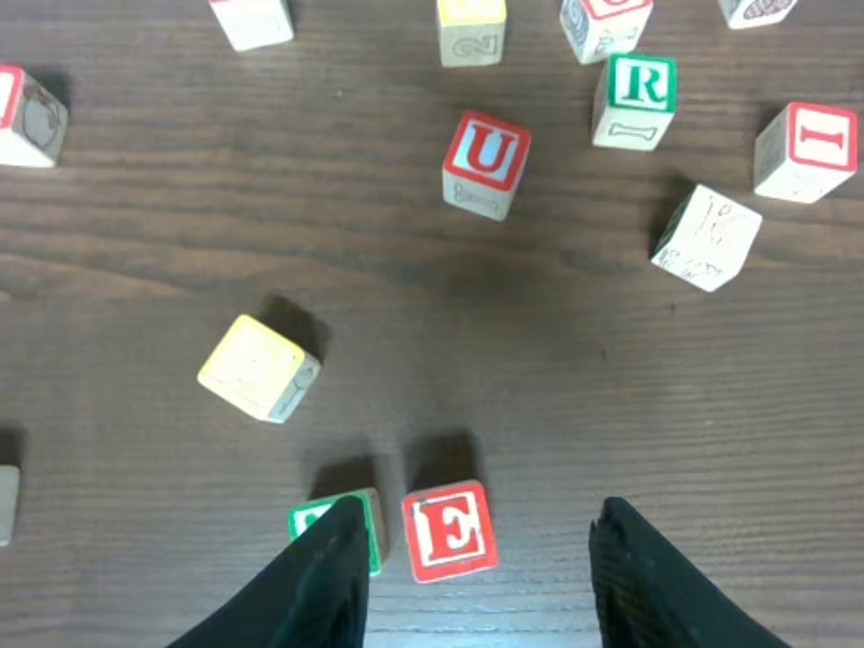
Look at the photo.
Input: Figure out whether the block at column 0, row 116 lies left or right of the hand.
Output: It's left for the block at column 0, row 116.
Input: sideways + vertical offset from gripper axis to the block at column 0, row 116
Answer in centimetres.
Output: It's 19.3 cm left and 4.5 cm up.
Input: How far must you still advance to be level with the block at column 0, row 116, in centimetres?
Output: I'd say 17.8 cm.
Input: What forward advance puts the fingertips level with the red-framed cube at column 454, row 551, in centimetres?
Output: 7.9 cm ahead.
